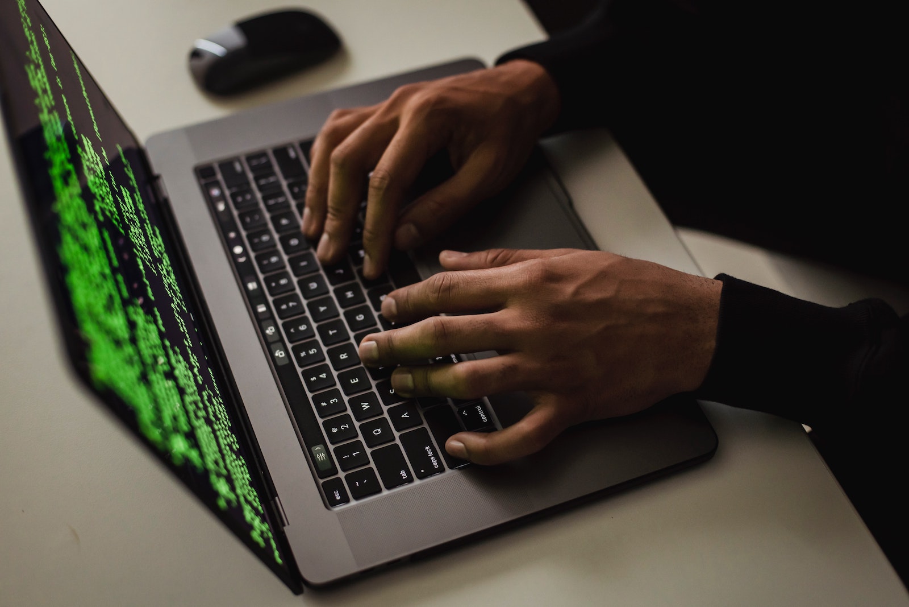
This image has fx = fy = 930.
<question>Find the true width of the computer mouse located at (x=260, y=50). Report lengths in millimeters. Roughly is fine. Digits only.</question>
<answer>50</answer>
<question>What is the real-world size of the laptop keyboard located at (x=329, y=333) at its longest? Report lengths in millimeters. Roughly is fine. Digits only.</question>
<answer>238</answer>
<question>How long is the computer mouse located at (x=260, y=50) at its longest point? Report lengths in millimeters. Roughly is fine. Digits only.</question>
<answer>115</answer>
<question>Could you estimate how far the computer mouse located at (x=260, y=50) is from the camera? Report lengths in millimeters. Roughly is fine. Digits only.</question>
<answer>721</answer>
